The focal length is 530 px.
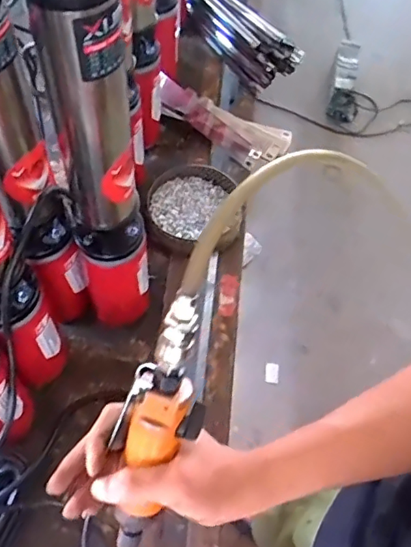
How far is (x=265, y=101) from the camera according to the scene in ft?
7.08

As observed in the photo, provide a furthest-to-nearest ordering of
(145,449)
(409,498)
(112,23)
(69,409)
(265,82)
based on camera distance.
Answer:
1. (265,82)
2. (69,409)
3. (409,498)
4. (145,449)
5. (112,23)

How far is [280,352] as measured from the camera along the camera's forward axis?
5.307 ft

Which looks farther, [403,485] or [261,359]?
[261,359]

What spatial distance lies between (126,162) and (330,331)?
1.27 m

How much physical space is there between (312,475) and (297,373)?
1.21 m

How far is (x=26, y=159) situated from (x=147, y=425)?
24.5 cm

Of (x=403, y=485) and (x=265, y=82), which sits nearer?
(x=403, y=485)

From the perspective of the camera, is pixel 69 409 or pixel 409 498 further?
pixel 69 409

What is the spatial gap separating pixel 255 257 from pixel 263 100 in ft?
2.56

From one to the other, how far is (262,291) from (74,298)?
42.27 inches

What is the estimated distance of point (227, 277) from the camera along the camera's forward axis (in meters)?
0.77

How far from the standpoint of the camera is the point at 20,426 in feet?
1.91

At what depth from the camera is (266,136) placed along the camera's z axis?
0.85 m

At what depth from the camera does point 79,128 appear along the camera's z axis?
1.363 ft

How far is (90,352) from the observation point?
692 mm

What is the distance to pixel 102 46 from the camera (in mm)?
343

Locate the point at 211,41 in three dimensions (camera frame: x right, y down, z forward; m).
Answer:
(0.012, -0.453, 1.008)

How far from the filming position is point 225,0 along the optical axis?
100.7 centimetres

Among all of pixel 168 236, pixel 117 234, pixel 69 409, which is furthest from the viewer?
pixel 168 236

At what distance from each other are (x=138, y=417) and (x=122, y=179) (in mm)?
209

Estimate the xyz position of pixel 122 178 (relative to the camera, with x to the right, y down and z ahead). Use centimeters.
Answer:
(-7.4, -8.5, 46.4)

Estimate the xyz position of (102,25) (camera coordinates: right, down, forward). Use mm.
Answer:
(-67, -160, 331)
